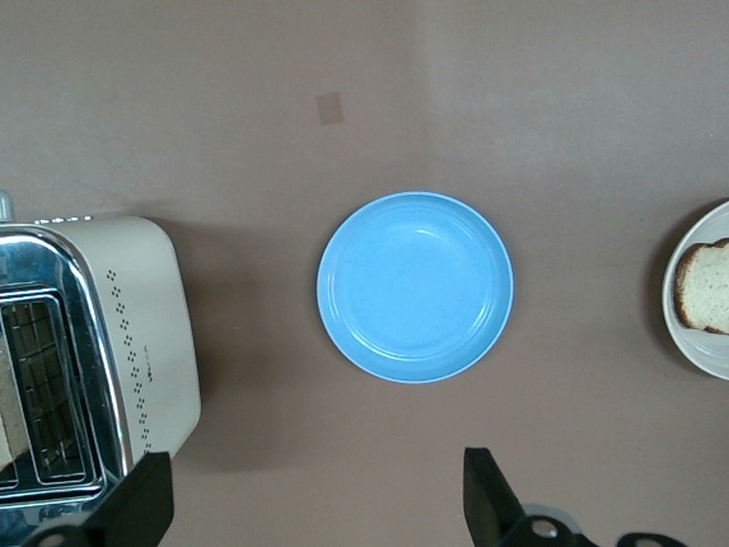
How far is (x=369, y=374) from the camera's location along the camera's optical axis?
0.540 metres

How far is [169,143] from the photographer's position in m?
0.500

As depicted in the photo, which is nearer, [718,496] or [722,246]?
[722,246]

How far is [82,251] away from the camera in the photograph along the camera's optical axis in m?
0.349

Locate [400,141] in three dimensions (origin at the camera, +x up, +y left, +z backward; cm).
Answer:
(13.3, -3.6, -50.1)

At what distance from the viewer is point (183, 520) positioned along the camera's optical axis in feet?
1.863

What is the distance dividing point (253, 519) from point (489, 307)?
0.365m

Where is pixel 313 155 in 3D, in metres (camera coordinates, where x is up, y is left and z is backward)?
(0.120, 0.052, -0.503)

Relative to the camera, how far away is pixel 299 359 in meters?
0.537

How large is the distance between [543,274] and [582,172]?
0.110 meters

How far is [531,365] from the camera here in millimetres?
539

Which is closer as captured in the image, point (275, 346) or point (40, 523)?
point (40, 523)

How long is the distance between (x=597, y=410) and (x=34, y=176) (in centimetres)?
65.5

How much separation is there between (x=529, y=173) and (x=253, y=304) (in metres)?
0.319

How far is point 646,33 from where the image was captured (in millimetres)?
486

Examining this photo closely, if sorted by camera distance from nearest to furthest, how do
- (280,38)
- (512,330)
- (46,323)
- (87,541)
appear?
(87,541) → (46,323) → (280,38) → (512,330)

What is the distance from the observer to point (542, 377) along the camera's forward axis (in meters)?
0.541

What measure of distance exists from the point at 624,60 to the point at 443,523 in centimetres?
53.3

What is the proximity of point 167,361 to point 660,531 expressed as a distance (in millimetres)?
578

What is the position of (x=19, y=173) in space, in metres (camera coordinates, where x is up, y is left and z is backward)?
(0.105, 0.361, -0.504)

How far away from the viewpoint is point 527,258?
0.521 m

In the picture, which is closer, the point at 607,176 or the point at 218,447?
the point at 607,176

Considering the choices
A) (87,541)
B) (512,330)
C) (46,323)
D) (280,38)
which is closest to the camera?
(87,541)
